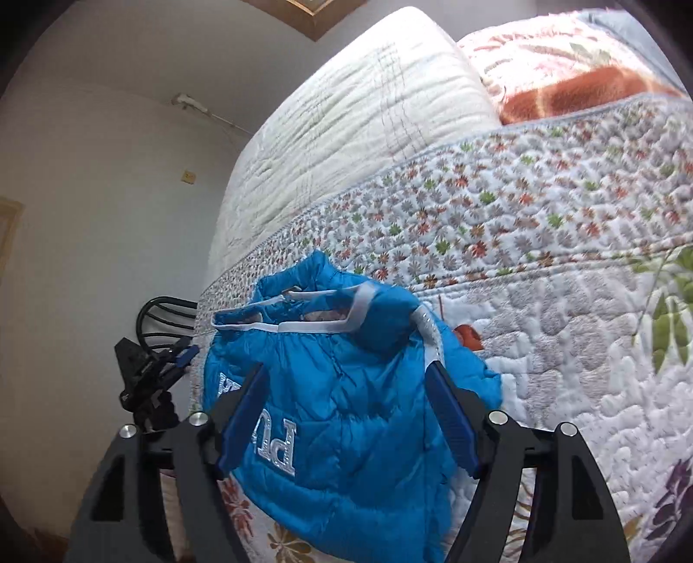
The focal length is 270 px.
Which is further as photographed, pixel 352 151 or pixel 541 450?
pixel 352 151

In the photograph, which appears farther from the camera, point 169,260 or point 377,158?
point 169,260

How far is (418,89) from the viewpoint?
0.963ft

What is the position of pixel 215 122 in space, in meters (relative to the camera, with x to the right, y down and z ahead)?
(-0.912, -1.193, 1.398)

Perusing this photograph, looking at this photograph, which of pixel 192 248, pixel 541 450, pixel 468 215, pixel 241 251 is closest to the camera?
pixel 541 450

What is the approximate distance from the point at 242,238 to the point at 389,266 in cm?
49.0

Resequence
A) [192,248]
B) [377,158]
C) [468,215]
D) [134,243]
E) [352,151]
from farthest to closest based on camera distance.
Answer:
[192,248] > [134,243] > [352,151] > [377,158] > [468,215]

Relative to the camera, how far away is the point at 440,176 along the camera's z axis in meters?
0.232

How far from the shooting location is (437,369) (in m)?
0.107

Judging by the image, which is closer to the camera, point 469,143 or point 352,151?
point 469,143

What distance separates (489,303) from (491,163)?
131 mm

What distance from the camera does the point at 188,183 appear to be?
137.1cm

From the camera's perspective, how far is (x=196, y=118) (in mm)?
1380

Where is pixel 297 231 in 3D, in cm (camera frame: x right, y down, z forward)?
(-7.7, -9.9, 40.4)

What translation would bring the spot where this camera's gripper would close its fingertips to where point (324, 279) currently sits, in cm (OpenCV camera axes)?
(-2.6, -5.3, 16.5)

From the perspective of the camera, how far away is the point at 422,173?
250mm

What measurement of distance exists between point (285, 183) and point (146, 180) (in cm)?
133.5

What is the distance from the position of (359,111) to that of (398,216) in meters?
0.271

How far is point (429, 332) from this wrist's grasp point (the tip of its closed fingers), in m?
0.067

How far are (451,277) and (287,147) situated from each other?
55.9 cm

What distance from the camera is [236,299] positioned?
0.545m

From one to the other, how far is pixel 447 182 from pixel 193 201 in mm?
1642

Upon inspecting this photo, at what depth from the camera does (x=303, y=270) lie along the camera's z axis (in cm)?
32.7

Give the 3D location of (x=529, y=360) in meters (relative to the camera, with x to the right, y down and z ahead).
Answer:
(0.128, 0.046, 0.150)

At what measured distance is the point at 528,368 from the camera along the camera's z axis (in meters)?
0.149

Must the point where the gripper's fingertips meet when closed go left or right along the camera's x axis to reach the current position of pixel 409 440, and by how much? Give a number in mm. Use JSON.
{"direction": "right", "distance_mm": 40}

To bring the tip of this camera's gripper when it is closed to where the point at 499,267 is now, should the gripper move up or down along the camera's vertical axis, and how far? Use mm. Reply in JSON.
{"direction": "up", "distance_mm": 57}
